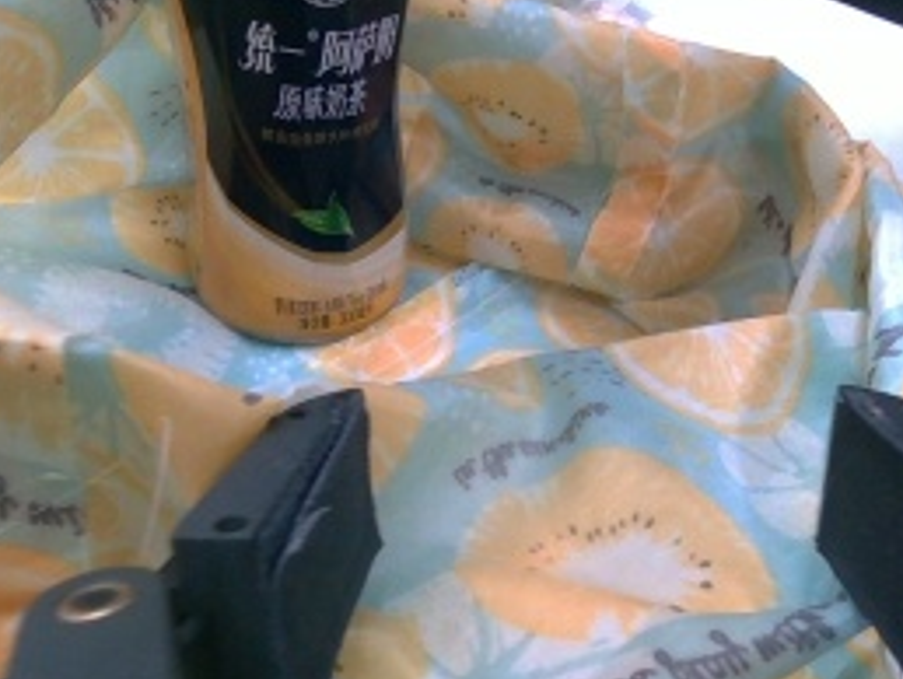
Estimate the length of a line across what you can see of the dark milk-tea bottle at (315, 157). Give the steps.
True size ≈ 4.7 cm
Edges: (197, 157), (400, 157)
Apparent size = 400 − 197 = 203 px
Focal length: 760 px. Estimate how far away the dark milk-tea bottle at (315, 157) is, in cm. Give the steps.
Distance from the camera = focal length × true size ÷ apparent size = 760 × 4.7 ÷ 203 = 17.6 cm
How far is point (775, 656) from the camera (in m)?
0.11
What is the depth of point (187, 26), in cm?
15.5
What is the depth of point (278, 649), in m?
0.07
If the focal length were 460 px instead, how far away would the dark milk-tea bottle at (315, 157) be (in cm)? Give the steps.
Distance from the camera = focal length × true size ÷ apparent size = 460 × 4.7 ÷ 203 = 10.7 cm
